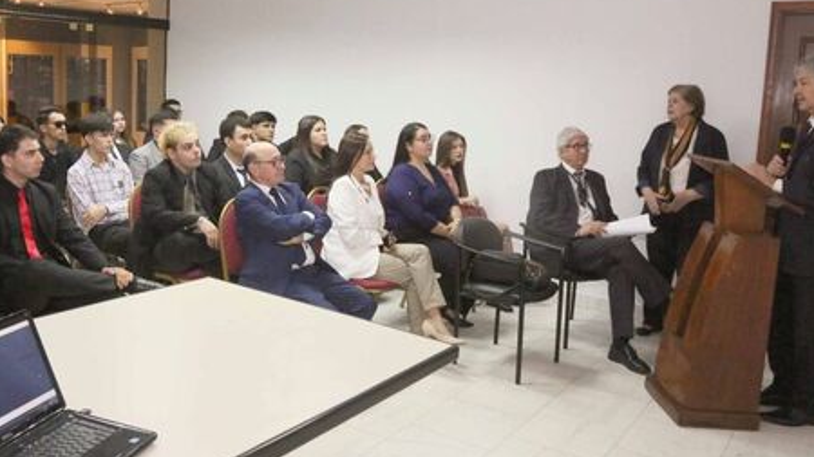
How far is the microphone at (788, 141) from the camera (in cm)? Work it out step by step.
Edge pixels: (789, 125), (784, 161)
Real size parallel to the image plane ≈ 18.6 cm
Size in the image = √((789 - 784)² + (161 - 125)²) = 36 px
Focal length ≈ 720 px
Depth = focal length × real size / size in the image = 720 × 18.6 / 36 = 372.0 cm
